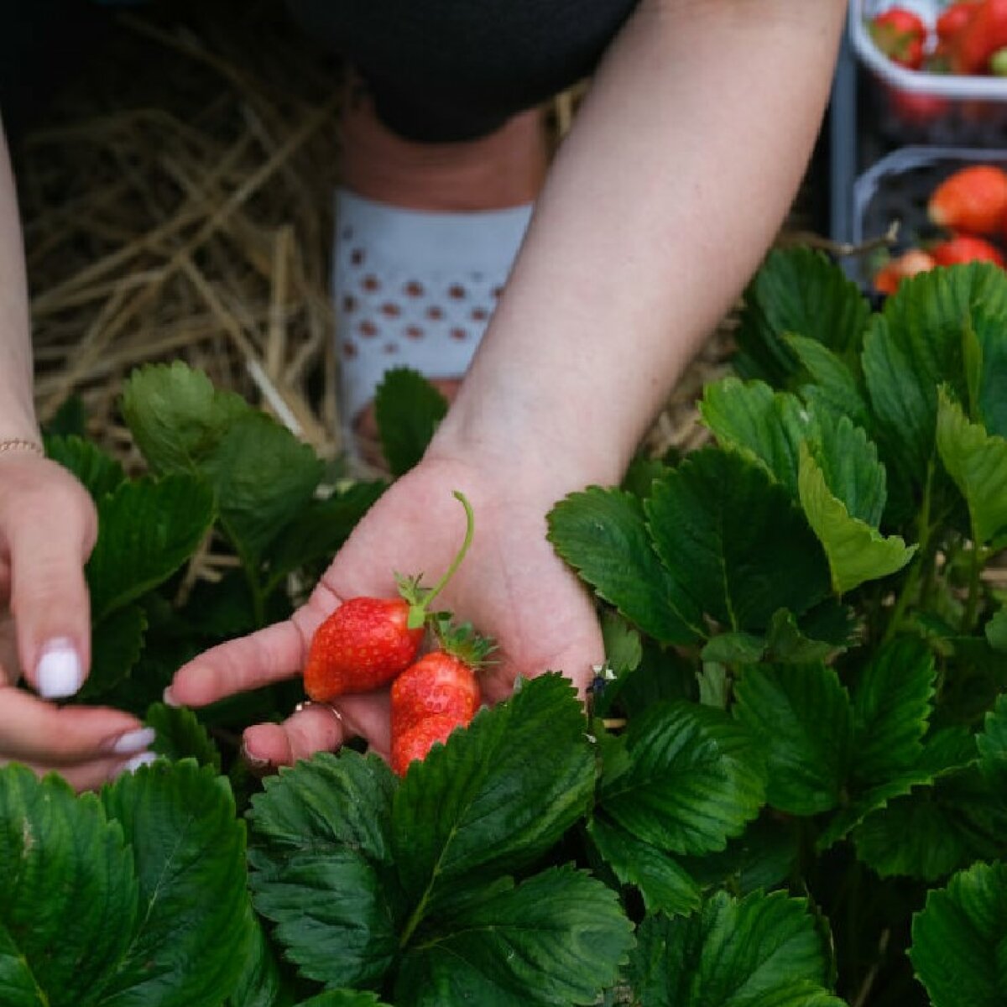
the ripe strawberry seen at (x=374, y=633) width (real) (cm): 2.8
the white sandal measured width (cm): 9.5
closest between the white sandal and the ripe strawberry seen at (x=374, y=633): ripe strawberry
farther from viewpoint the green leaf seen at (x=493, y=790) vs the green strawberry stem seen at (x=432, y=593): green strawberry stem
